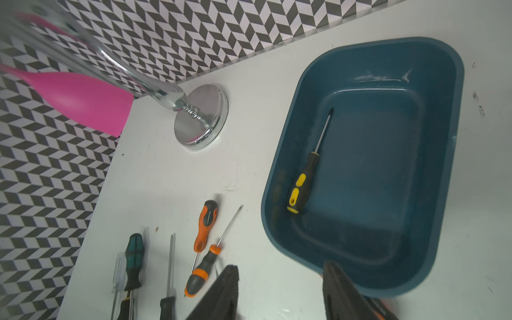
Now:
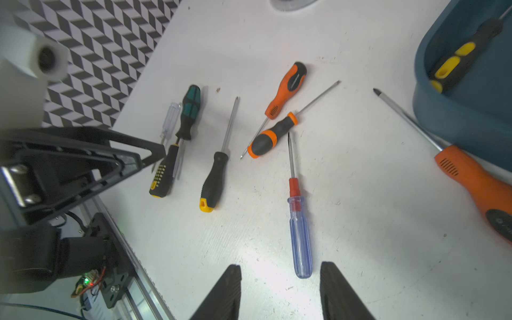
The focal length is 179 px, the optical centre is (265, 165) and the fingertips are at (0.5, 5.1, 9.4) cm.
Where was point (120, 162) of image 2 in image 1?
out of view
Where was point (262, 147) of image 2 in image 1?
[195, 286]
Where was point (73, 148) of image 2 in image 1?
out of view
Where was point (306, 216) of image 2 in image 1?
out of view
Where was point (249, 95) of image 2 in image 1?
[181, 229]
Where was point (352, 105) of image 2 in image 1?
[254, 225]
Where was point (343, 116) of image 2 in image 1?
[250, 237]
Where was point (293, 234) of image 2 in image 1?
out of view
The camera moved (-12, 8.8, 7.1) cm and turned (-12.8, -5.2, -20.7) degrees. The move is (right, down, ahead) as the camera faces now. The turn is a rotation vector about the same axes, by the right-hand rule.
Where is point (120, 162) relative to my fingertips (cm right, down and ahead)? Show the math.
In image 1: out of view, so can't triangulate
Depth by eye ≈ 15.8 cm
Right of the camera = (x - centre x) * depth / focal length = (120 - 265) * 15.8 / 179 = -12.8 cm
Down from the camera = (y - centre y) * depth / focal length = (162 - 165) * 15.8 / 179 = -0.3 cm
From the fingertips = (right, down, depth) - fingertips = (-12.8, -0.3, 15.8) - (0.5, 5.1, 9.4) = (-13.3, -5.4, 6.4) cm
Between the fingers? no
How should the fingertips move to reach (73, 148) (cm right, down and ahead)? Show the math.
In image 1: out of view, so can't triangulate
Depth by eye ≈ 14.4 cm
Right of the camera = (x - centre x) * depth / focal length = (73 - 265) * 14.4 / 179 = -15.4 cm
Down from the camera = (y - centre y) * depth / focal length = (148 - 165) * 14.4 / 179 = -1.4 cm
From the fingertips = (right, down, depth) - fingertips = (-15.4, -1.4, 14.4) - (0.5, 5.1, 9.4) = (-15.9, -6.5, 5.0) cm
Between the fingers? no
